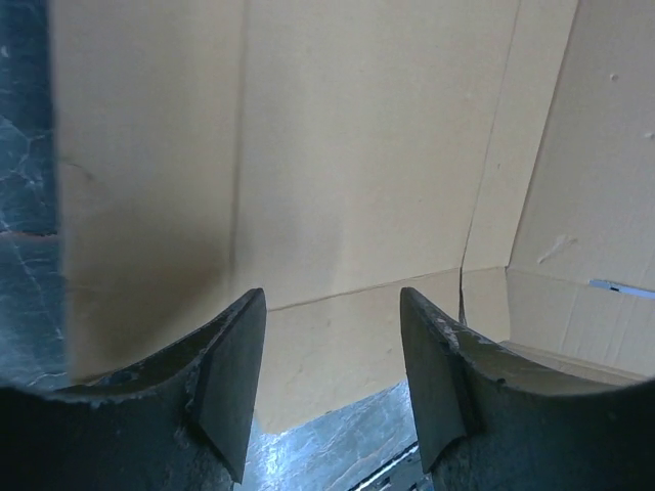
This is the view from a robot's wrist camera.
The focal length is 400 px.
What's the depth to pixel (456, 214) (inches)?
About 10.3 in.

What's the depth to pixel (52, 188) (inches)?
About 4.3 in.

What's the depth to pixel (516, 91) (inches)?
About 10.8 in.

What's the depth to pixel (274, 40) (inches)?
About 5.7 in.

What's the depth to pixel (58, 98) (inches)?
About 4.2 in.

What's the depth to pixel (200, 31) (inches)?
About 5.0 in.

